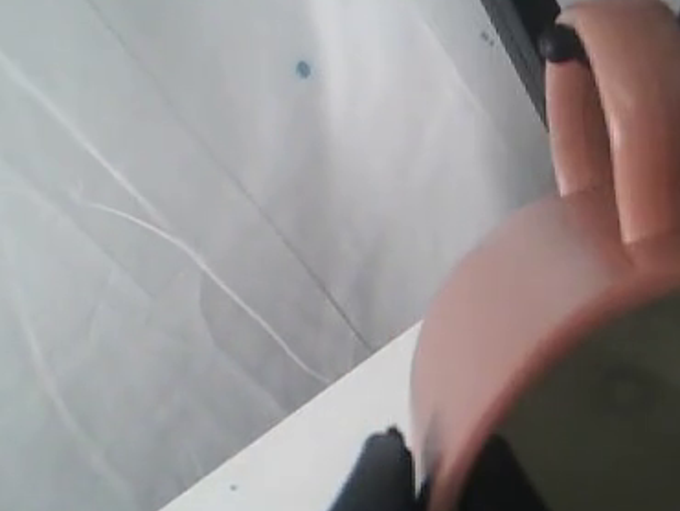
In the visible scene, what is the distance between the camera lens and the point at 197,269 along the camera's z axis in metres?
0.687

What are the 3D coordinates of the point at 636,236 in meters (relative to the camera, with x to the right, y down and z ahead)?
(0.033, -0.002, 0.099)

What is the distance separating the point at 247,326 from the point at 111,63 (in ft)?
0.749

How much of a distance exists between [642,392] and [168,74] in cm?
51.0

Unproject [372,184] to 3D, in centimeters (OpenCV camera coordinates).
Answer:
(2.6, -5.6, 71.5)

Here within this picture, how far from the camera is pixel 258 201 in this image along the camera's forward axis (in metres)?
0.687

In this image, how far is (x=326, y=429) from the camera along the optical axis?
0.583 meters

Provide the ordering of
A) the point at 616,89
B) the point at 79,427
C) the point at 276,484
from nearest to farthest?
the point at 616,89 → the point at 276,484 → the point at 79,427

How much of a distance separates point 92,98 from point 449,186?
0.281 m

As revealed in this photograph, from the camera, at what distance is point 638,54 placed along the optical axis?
99mm

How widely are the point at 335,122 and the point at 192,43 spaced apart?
0.124m

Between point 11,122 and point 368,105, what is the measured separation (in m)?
0.246

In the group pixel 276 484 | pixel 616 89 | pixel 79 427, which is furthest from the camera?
pixel 79 427

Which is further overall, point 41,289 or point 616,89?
point 41,289

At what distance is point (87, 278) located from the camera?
656 millimetres

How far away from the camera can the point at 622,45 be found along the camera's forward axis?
0.100 m

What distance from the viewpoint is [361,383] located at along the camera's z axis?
1.967 ft

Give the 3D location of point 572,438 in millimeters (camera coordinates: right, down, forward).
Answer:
(40, 32, 154)

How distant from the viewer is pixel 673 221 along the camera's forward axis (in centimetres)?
9.7

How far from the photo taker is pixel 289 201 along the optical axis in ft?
2.283

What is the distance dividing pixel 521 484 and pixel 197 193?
1.910 feet

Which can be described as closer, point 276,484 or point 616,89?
point 616,89
